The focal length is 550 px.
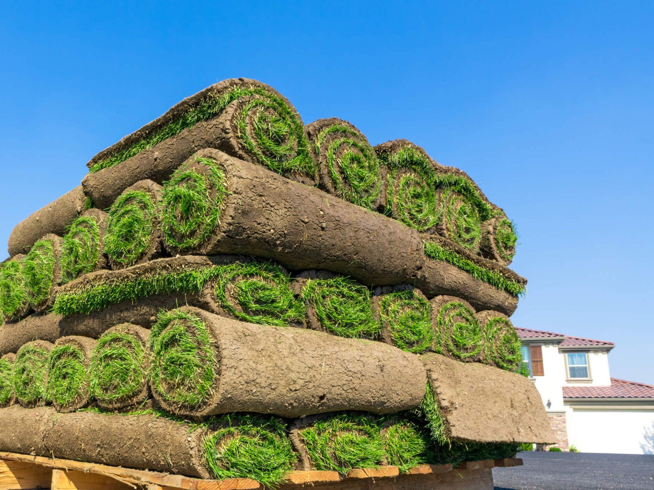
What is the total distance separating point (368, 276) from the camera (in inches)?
177

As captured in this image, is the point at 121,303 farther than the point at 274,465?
Yes

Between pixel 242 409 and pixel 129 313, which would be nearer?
pixel 242 409

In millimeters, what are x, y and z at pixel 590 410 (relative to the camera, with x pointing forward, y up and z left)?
(23027, -6921, -11008)

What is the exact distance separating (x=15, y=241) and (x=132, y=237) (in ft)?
9.87

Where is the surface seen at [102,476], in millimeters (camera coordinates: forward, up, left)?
(4316, -1808, 1748)

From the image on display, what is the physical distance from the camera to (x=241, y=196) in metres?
3.45

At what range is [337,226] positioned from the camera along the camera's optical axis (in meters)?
4.05

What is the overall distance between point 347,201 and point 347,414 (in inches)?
65.6

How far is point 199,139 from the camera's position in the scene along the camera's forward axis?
13.0 feet

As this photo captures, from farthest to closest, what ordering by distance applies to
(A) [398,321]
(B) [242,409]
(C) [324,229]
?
(A) [398,321] > (C) [324,229] > (B) [242,409]

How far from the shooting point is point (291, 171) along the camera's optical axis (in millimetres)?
4170

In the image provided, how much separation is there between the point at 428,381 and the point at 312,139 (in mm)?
2238

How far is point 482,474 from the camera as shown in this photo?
5771mm

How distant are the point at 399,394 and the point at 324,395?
2.63 feet

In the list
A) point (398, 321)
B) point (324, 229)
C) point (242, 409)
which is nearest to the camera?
point (242, 409)

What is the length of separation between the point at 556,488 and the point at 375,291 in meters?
6.47

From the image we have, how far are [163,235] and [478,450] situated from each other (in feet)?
11.9

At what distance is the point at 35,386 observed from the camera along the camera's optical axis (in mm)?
4954

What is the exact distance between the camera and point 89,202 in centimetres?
527

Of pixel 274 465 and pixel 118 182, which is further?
pixel 118 182

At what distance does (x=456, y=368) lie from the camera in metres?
4.92

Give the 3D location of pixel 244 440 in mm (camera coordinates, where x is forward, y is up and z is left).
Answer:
(3421, -1210, 513)
